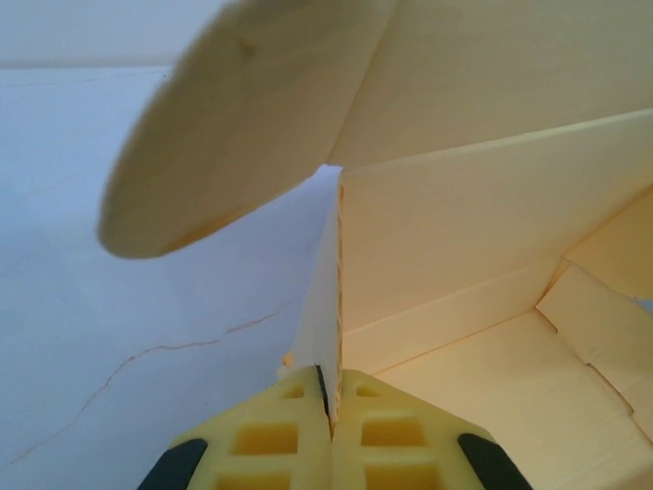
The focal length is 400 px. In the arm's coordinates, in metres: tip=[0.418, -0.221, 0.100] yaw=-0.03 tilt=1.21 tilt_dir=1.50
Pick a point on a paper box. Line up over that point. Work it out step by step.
Paper box: pixel (484, 270)
Spot straight below the gripper: (333, 393)
Error right in the picture ≈ 0.060 m
Error up in the picture ≈ 0.059 m
Picture right, in the arm's axes = (cos(yaw), sin(yaw)) = (cos(-0.03), sin(-0.03)) = (1.000, -0.030)
Picture up, in the arm's axes = (-sin(yaw), cos(yaw)) = (0.030, 1.000)
Move = error right * picture right + error up * picture up = 0.060 * (1.000, -0.030) + 0.059 * (0.030, 1.000) = (0.062, 0.057) m
Goal = tip + move = (0.418, -0.221) + (0.062, 0.057) = (0.480, -0.164) m
Distance to move = sqrt(0.062^2 + 0.057^2) = 0.084 m
Lined up before moving (within 0.02 m)? 0.084 >= 0.02, so no
